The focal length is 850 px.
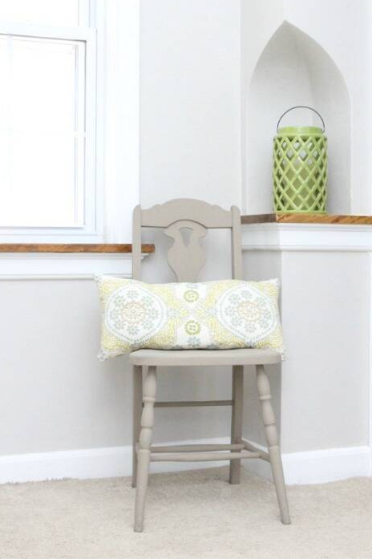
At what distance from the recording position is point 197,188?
330cm

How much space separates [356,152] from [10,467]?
172 cm

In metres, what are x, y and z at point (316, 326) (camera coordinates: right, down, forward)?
(0.48, 0.17, 3.11)

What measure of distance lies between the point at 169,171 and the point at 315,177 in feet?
1.82

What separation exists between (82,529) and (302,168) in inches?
59.8

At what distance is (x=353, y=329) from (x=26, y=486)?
1.32m

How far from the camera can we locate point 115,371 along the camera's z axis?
3157mm

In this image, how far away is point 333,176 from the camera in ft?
11.0

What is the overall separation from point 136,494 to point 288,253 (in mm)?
1034

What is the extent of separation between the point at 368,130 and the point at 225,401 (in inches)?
45.5

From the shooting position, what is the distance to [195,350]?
8.87ft

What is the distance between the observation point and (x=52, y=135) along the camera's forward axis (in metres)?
3.19

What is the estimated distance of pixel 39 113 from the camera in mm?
3173

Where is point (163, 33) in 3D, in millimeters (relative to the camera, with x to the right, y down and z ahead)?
(-84, -936, 3226)

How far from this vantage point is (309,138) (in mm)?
3160

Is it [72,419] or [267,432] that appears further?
[72,419]

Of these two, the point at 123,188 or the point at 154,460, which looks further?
the point at 123,188

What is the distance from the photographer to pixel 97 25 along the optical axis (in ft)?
10.5

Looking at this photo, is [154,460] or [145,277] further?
[145,277]

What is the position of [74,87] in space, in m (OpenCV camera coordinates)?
(-0.42, -0.73, 3.22)

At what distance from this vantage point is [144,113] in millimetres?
3206
